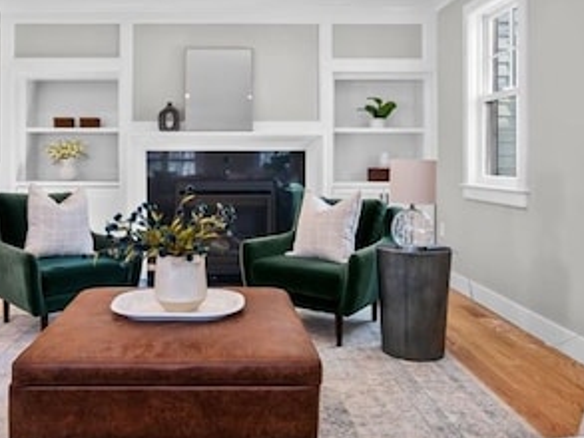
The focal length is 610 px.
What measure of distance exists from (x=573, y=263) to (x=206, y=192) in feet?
9.75

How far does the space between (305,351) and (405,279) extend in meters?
1.40

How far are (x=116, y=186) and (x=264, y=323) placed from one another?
3420 millimetres

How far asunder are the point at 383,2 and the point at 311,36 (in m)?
0.69

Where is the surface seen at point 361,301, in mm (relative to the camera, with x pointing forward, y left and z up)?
(3838, -400, -480)

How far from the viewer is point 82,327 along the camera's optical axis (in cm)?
232

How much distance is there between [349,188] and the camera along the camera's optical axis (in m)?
5.77

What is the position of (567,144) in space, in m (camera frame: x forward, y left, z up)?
(3.61, -1.52, 0.44)

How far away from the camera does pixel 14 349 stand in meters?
3.44

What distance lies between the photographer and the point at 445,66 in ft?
17.7

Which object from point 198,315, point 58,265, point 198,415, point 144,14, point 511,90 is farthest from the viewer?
point 144,14

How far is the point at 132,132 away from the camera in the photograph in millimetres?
5377

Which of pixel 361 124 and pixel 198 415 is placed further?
pixel 361 124

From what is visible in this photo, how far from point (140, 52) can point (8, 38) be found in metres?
1.21

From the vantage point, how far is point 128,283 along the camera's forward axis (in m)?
4.01

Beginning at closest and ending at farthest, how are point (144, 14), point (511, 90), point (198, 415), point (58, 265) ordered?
point (198, 415)
point (58, 265)
point (511, 90)
point (144, 14)

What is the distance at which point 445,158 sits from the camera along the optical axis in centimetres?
548

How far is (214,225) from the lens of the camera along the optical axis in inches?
102

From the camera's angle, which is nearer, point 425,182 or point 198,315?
point 198,315

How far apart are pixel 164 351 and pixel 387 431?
1.04m

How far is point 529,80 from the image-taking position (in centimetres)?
395

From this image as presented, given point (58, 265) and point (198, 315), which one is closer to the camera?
point (198, 315)

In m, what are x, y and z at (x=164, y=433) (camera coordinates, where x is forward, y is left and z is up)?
(2.00, 0.41, -0.67)
